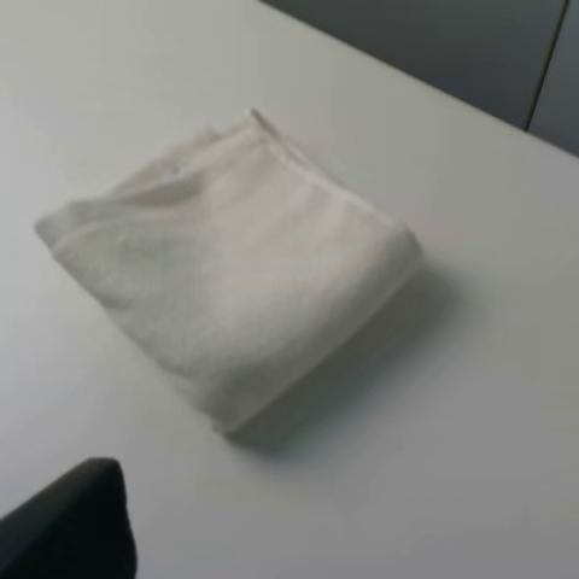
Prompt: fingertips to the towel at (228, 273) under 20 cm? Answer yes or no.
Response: No

